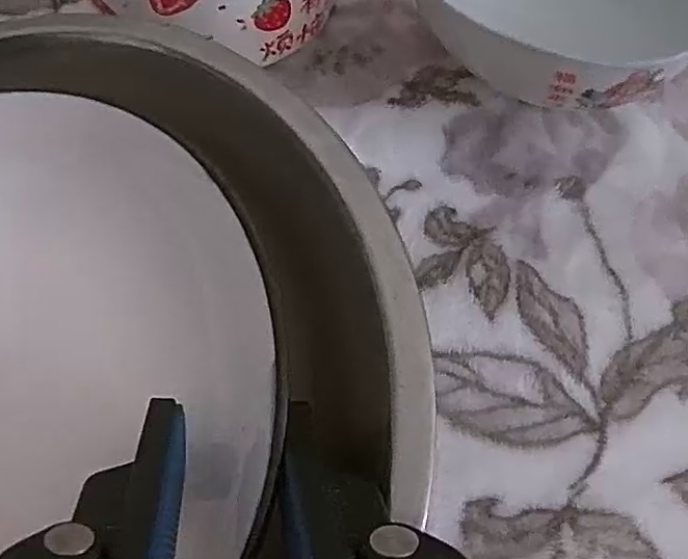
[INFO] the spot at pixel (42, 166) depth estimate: 6.3 in
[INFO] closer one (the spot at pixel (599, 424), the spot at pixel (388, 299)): the spot at pixel (388, 299)
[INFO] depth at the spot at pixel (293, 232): 5.3 in
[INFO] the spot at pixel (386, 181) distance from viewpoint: 8.2 in
